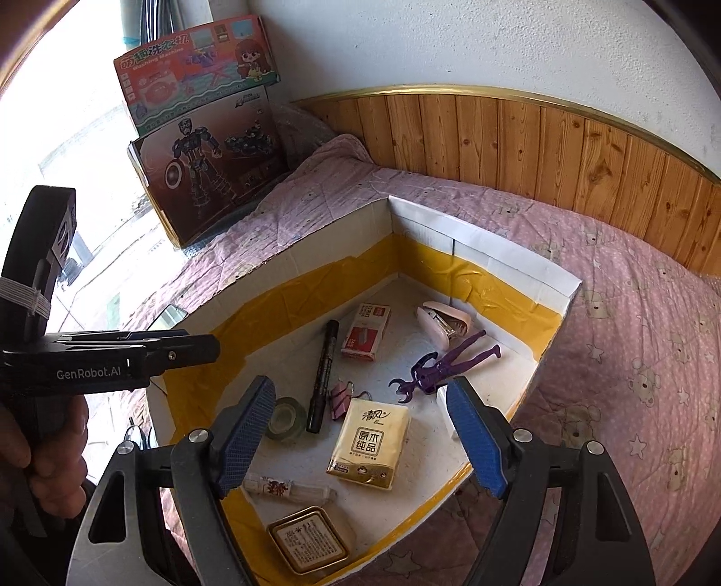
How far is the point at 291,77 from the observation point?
0.628 meters

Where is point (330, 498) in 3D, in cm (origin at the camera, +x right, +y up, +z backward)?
(-2.5, -16.5, -19.5)

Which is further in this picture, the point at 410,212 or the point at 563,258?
the point at 563,258

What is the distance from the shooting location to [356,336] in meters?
0.298

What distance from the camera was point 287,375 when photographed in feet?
0.966

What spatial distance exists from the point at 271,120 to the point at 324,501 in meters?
0.920

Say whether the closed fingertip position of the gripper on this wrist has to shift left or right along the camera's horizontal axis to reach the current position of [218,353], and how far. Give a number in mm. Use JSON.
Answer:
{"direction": "left", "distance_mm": 93}

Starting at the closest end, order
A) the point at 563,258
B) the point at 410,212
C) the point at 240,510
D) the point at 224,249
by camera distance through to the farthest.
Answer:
the point at 240,510, the point at 410,212, the point at 563,258, the point at 224,249

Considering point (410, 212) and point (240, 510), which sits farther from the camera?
point (410, 212)

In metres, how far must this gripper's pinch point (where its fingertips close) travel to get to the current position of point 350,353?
0.158

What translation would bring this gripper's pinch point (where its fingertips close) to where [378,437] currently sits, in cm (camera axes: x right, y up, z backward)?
(1.3, -7.1, -7.7)

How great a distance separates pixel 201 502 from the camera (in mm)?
46

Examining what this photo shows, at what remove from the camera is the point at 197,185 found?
0.587 m

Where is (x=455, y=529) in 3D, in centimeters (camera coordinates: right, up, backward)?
(7.7, -18.0, -15.9)

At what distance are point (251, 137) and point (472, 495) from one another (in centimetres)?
91.1

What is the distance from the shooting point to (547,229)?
400 mm

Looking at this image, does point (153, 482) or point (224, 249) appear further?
point (224, 249)

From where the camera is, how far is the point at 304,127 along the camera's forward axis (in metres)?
0.691

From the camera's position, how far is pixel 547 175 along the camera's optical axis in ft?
1.378

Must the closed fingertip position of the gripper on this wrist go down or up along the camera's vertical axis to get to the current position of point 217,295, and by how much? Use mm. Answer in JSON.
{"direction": "up", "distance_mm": 45}

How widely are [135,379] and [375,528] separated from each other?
0.672ft

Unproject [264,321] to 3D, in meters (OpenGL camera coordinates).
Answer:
(-0.097, -0.016, -0.268)

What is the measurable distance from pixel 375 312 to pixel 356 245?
0.079 metres

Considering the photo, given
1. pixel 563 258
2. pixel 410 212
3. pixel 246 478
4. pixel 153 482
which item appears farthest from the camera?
pixel 563 258

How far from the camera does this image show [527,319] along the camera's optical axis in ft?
0.756

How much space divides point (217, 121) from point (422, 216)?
26.17 inches

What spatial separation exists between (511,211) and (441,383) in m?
0.389
